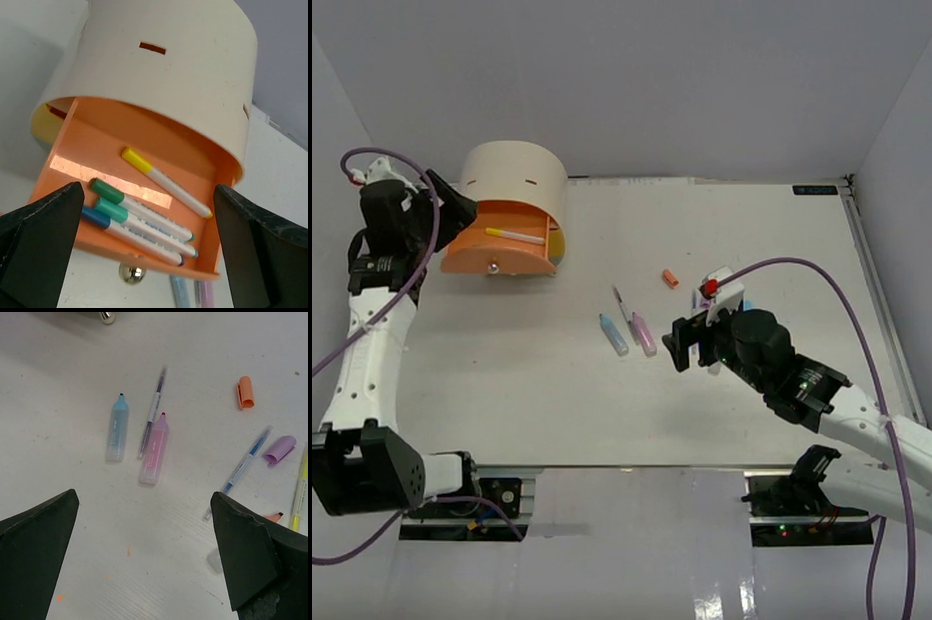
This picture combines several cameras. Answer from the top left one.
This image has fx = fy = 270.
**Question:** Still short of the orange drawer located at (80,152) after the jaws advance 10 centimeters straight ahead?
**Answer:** No.

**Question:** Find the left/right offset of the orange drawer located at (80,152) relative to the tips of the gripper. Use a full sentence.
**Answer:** The left/right gap between the gripper fingers and the orange drawer located at (80,152) measures 6.2 centimeters left.

